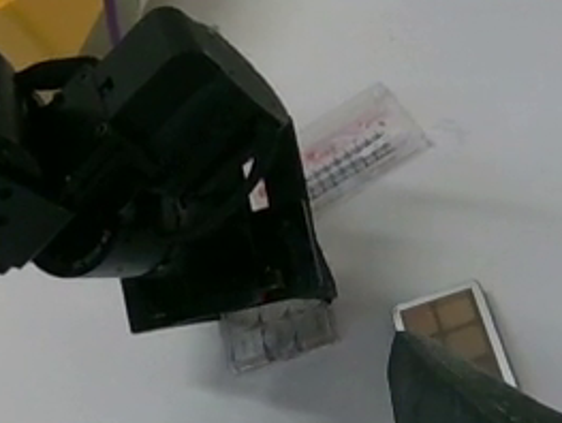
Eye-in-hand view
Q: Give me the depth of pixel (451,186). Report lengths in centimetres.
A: Depth: 53.7 cm.
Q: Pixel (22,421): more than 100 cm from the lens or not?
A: no
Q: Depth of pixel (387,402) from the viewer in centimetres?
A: Looks like 47.0 cm.
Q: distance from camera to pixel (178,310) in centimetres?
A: About 45.0 cm from the camera.
